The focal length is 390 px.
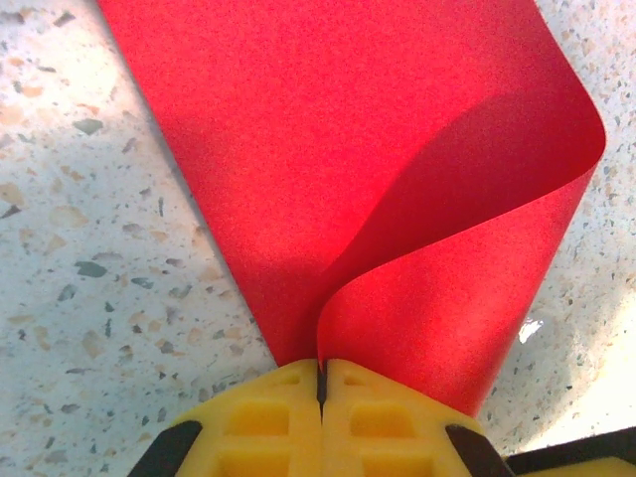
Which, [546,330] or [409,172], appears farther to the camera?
[546,330]

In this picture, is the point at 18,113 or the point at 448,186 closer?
the point at 18,113

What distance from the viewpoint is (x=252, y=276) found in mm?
84

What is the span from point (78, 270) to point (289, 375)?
46 mm

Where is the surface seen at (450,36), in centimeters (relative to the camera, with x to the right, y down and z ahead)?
(3.2, -4.9, 9.4)

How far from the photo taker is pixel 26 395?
72 millimetres

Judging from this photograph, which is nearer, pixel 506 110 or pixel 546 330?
pixel 506 110

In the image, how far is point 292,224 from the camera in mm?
85

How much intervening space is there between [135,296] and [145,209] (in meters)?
0.02

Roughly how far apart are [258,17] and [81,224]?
2.07 inches

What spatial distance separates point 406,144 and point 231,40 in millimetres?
46

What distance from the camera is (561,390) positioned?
133mm

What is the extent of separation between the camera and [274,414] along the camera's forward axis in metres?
0.07

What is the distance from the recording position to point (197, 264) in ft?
0.26

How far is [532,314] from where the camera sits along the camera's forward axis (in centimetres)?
12.1

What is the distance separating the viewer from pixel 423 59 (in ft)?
0.30

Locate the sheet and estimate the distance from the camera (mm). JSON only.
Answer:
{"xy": [378, 148], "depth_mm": 91}

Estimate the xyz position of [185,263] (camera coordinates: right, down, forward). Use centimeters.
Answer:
(-2.7, 0.5, 7.9)
